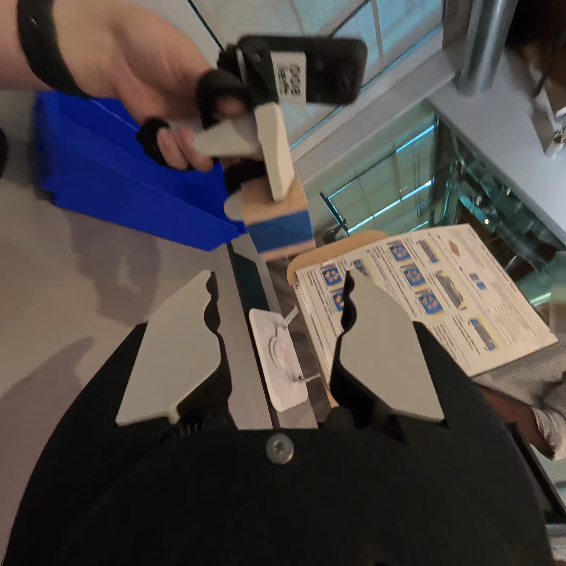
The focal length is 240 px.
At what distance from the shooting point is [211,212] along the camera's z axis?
540mm

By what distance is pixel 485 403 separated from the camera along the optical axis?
0.206 ft

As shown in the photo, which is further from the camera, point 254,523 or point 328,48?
point 328,48

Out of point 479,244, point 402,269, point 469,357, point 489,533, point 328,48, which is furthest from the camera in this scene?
point 479,244

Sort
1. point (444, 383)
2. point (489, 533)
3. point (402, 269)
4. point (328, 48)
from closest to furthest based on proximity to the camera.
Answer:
point (489, 533)
point (444, 383)
point (328, 48)
point (402, 269)

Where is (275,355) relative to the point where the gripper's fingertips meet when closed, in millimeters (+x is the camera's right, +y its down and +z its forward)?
(-15, 172, 395)

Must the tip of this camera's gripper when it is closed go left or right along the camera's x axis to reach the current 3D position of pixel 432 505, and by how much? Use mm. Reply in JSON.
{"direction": "right", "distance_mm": 28}

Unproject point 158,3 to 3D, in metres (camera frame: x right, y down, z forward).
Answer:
(-0.960, -2.151, 1.827)

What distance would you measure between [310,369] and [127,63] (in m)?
2.405

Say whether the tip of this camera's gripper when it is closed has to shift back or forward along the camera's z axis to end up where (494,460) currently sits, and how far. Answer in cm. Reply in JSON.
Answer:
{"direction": "back", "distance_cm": 9.4}

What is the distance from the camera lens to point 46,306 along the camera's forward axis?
0.243 meters

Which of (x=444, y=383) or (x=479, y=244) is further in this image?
(x=479, y=244)

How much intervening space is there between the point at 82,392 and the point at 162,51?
0.691 ft

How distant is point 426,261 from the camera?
477 millimetres

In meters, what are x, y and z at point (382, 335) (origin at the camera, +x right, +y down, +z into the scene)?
(0.035, 0.018, 0.084)

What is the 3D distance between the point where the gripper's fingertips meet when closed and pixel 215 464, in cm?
10.7

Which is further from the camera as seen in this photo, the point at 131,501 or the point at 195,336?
the point at 195,336

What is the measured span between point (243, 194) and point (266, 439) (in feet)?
0.455

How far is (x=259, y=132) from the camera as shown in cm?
13.8

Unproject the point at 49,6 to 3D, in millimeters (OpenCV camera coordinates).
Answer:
(-153, -181, 155)

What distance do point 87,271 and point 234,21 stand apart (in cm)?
288.5

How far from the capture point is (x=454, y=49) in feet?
8.689

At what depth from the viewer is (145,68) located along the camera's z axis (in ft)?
0.549

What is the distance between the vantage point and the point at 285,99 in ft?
0.747

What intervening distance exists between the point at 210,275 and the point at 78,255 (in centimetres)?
28.0

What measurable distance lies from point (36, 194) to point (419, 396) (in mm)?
423

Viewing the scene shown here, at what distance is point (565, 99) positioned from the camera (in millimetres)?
2168
